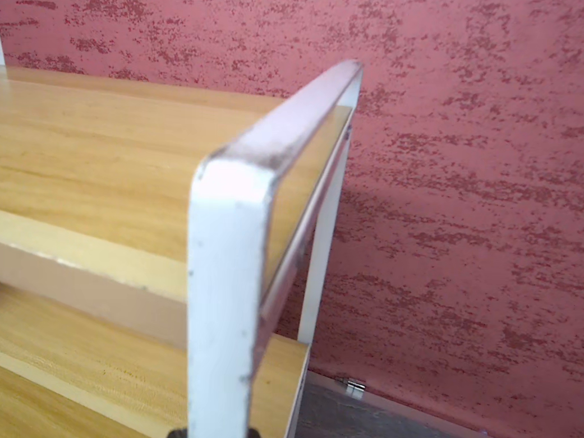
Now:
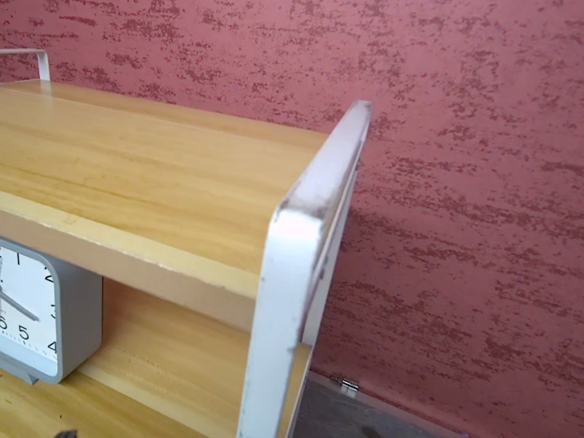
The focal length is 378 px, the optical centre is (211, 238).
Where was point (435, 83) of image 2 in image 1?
[437, 45]
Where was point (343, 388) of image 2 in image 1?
[349, 389]
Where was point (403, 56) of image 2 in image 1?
[399, 17]
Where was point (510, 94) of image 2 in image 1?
[524, 52]
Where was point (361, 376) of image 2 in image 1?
[368, 375]
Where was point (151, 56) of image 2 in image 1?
[119, 39]
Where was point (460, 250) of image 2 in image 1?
[471, 233]
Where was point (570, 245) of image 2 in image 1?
out of view
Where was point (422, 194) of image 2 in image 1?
[427, 173]
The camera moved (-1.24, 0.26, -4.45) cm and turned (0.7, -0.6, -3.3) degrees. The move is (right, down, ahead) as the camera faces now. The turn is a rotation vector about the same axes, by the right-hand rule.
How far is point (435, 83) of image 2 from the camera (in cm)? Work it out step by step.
Same point in image 1: (437, 45)
Lens distortion: small, but non-square pixels can throw off triangulation
Depth by eye ≈ 36.5 cm
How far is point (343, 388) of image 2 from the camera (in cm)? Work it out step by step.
Same point in image 1: (349, 389)
Lens distortion: small, but non-square pixels can throw off triangulation
Depth by eye ≈ 52.2 cm
